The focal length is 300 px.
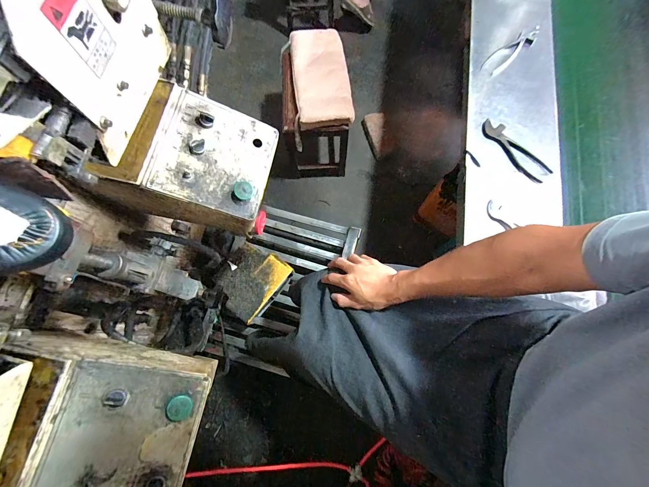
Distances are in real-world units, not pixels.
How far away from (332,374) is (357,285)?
0.559ft

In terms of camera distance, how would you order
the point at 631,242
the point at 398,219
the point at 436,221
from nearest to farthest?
the point at 631,242
the point at 436,221
the point at 398,219

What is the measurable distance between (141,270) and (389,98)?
1.63m

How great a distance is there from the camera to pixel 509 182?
0.74 metres

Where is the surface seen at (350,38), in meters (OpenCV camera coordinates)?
(0.151, -1.174, 1.743)

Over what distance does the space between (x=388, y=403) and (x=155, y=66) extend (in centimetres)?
65.9

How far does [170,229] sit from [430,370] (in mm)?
926

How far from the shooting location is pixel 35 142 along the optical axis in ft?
1.03

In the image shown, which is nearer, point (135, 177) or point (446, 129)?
point (135, 177)

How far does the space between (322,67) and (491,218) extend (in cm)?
85.6

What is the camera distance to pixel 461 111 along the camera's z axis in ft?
5.50

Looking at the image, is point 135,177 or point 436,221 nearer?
point 135,177

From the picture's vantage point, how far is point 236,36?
1.70 m

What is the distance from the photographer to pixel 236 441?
47.76 inches

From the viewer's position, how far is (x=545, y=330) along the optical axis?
48.4 cm

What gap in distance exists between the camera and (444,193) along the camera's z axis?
1162mm

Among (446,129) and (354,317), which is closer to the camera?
(354,317)

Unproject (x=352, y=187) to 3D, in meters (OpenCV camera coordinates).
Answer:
(0.143, -0.284, 1.541)

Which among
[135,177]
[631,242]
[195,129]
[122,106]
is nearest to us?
[631,242]

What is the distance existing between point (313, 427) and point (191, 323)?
0.69 metres

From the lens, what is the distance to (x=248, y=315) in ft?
3.18

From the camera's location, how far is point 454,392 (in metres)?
0.50

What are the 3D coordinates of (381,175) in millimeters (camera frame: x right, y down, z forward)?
(292, -351, 1559)
